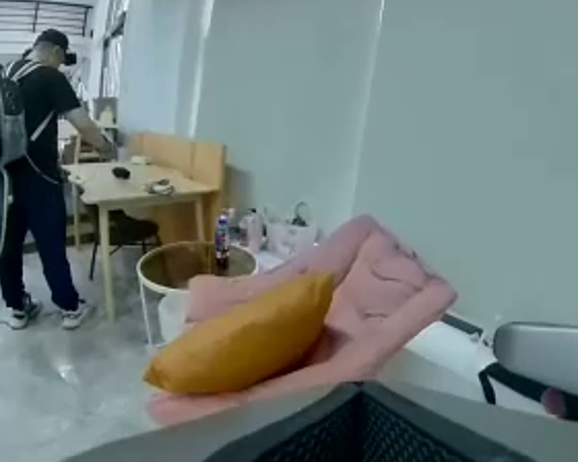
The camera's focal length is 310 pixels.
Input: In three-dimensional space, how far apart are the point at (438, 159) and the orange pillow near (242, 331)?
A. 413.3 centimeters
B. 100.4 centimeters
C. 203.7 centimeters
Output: B.
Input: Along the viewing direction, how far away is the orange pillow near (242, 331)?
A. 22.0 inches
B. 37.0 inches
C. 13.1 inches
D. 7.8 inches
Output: A.
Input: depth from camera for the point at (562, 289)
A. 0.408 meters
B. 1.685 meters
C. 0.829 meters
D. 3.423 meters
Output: C.
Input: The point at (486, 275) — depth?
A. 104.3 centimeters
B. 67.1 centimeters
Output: A.
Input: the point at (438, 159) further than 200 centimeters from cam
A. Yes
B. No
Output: B.
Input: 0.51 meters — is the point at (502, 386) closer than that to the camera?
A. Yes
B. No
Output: B.
